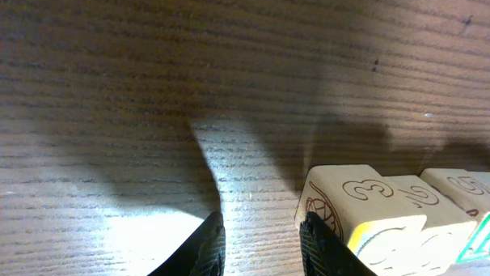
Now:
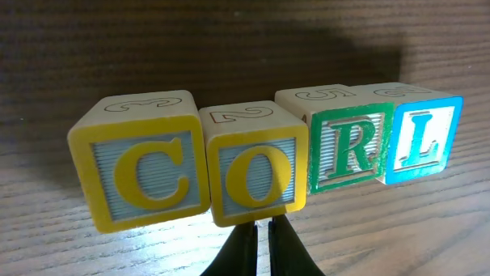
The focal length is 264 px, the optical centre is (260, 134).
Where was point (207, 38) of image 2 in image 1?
[400, 130]
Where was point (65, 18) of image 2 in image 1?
[322, 108]
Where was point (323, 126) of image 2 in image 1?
[488, 222]
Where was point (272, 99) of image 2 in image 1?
[417, 175]
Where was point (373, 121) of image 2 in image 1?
out of view
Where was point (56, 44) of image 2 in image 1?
[306, 126]
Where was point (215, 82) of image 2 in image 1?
[389, 161]
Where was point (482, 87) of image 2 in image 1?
out of view
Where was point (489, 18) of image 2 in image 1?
out of view
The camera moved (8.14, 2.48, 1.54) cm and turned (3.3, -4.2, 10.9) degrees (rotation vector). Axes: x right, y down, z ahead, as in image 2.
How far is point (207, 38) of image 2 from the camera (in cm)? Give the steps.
Same point in image 1: (400, 130)
Lens distortion: small
Without the rotation = (400, 130) rotated by (-3.3, 4.2, -10.9) degrees = (423, 116)
Disparity in x = 423 − 207 = 216 px
Pixels from centre = 423 − 260 = 163 px
Depth = (focal length × move right − pixels from centre × move ahead) / disparity = (264 × 8.14 − 163 × 1.54) / 216 = (2148.96 − 251.02) / 216 = 1897.94 / 216 = 8.8 cm
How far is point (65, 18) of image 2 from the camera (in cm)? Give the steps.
Same point in image 1: (322, 108)
Lens distortion: small
Without the rotation = (322, 108) rotated by (-3.3, 4.2, -10.9) degrees = (338, 110)
Disparity in x = 338 − 65 = 273 px
Pixels from centre = 338 − 260 = 78 px
Depth = (focal length × move right − pixels from centre × move ahead) / disparity = (264 × 8.14 − 78 × 1.54) / 273 = (2148.96 − 120.12) / 273 = 2028.84 / 273 = 7.4 cm
